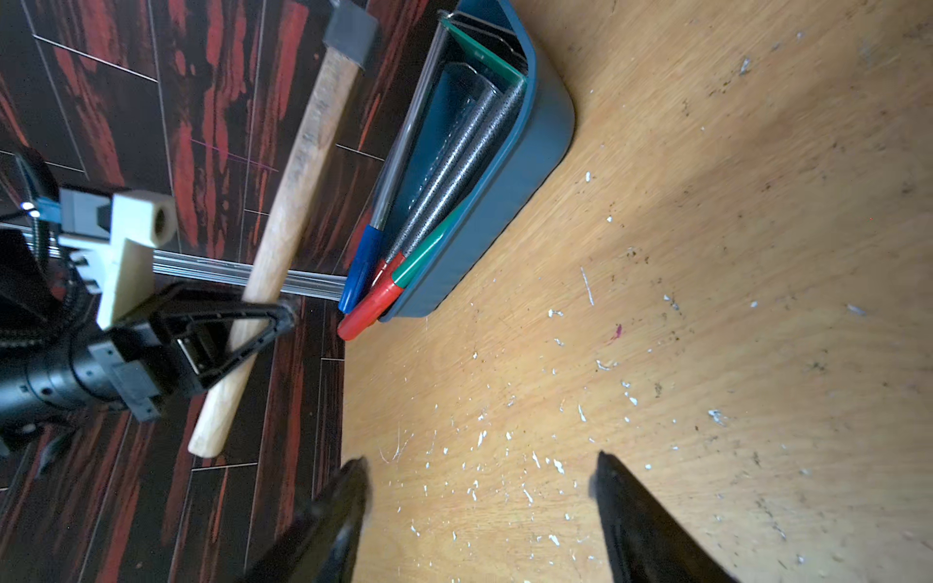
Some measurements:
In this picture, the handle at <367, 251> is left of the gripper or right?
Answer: left
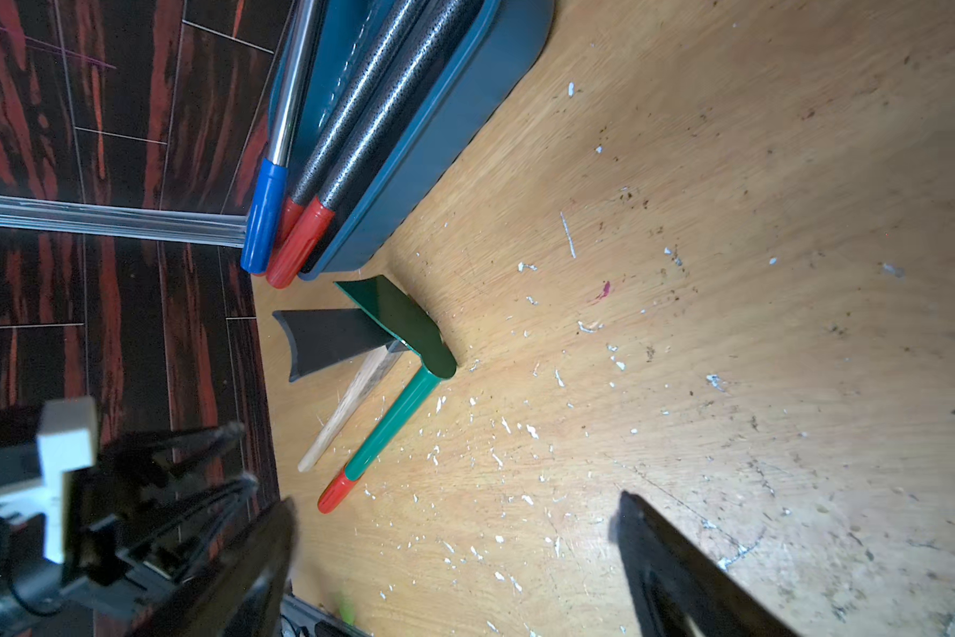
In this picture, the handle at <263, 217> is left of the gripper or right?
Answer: left
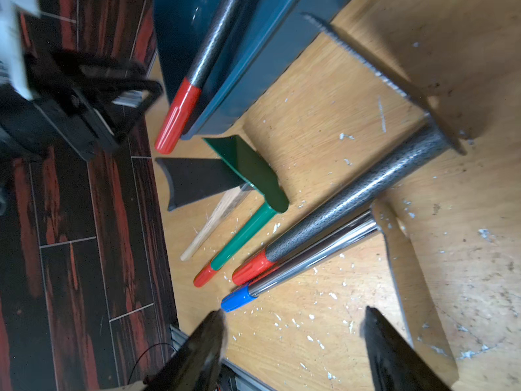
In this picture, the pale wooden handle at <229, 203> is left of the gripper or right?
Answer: left
